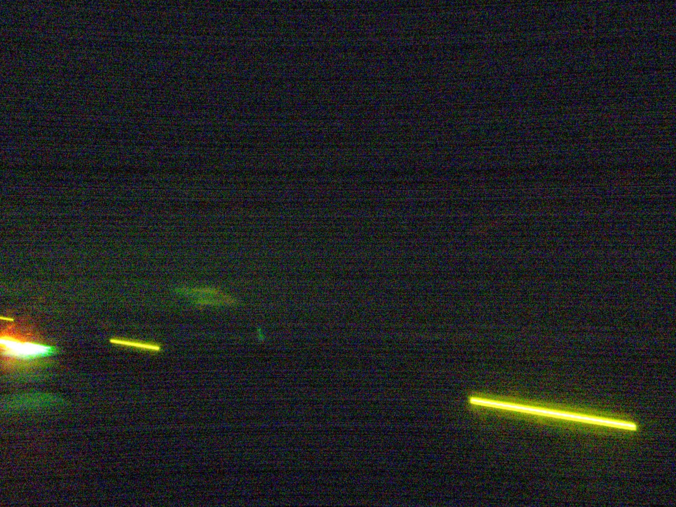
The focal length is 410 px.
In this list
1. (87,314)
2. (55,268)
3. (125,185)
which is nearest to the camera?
(125,185)

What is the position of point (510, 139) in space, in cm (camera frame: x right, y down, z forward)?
(78, -50, 195)

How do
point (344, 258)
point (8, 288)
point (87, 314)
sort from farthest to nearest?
point (8, 288), point (87, 314), point (344, 258)

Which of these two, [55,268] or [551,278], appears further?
[55,268]

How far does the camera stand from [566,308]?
1817mm

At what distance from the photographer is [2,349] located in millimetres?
4334

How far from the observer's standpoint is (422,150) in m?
2.13

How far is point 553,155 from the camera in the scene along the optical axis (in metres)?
1.87

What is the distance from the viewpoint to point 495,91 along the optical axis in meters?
1.92

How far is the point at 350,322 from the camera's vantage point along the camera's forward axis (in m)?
2.30

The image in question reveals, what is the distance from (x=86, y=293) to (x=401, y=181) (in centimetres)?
297

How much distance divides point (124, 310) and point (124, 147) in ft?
4.19

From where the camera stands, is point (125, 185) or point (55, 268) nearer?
point (125, 185)

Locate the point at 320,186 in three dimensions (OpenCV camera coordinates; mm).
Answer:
(-101, -375, 2415)

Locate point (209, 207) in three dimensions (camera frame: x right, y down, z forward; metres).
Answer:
(-0.90, -0.31, 2.84)

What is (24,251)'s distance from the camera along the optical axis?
13.5ft

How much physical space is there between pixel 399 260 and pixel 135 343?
2.24 m

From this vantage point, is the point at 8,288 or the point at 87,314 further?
the point at 8,288

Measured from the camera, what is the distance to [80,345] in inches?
156

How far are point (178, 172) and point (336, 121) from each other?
1310mm

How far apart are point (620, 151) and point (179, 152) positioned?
261cm

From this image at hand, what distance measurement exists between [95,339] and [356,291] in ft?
8.42

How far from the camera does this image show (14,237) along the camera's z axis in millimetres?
4162
